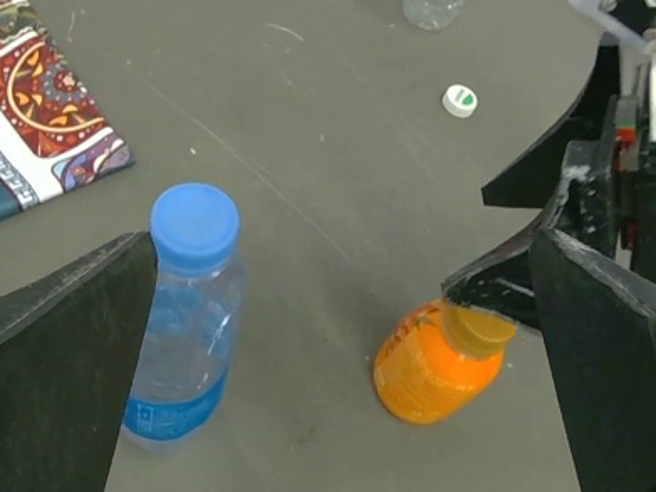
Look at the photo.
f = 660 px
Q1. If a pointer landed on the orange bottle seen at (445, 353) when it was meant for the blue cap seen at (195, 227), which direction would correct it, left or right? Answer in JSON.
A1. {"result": "left"}

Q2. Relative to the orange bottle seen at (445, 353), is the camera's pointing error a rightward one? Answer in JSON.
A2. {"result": "no"}

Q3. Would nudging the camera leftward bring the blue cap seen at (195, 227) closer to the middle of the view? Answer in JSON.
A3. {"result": "yes"}

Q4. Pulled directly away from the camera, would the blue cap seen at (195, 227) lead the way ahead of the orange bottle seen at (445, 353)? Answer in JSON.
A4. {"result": "no"}

